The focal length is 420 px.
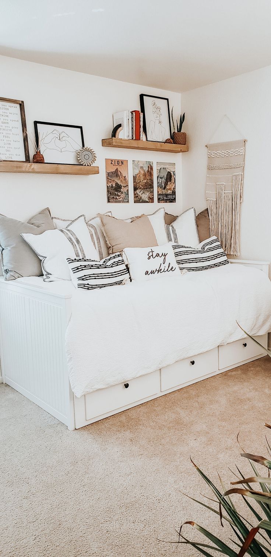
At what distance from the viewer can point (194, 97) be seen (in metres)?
3.92

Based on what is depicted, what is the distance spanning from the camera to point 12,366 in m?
2.88

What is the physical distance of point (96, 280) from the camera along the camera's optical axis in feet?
8.46

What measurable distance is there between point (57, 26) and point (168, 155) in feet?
5.77

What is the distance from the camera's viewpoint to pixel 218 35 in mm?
2664

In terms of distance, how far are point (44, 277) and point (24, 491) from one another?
4.36 feet

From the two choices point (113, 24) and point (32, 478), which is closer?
point (32, 478)

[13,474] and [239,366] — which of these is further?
[239,366]

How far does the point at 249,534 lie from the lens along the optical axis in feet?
1.89

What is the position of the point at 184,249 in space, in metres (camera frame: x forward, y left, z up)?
(3.31, -0.38, 0.22)

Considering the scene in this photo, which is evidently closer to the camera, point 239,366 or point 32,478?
point 32,478

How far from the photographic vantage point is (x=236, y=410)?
2465 mm

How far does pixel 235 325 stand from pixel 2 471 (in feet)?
5.79

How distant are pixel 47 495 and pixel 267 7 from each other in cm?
267

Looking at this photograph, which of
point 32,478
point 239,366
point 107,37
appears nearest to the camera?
point 32,478

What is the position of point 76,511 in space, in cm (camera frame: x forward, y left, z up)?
(164, 23, -90)

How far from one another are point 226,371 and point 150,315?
3.22ft

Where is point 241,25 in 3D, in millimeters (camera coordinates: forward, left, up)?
(2535, -633, 1515)

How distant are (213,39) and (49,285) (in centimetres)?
189

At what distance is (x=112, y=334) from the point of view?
229 centimetres

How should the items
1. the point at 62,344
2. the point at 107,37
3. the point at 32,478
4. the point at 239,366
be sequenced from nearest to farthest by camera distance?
the point at 32,478 → the point at 62,344 → the point at 107,37 → the point at 239,366

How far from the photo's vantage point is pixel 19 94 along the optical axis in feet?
9.89

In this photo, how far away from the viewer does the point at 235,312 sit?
2957mm
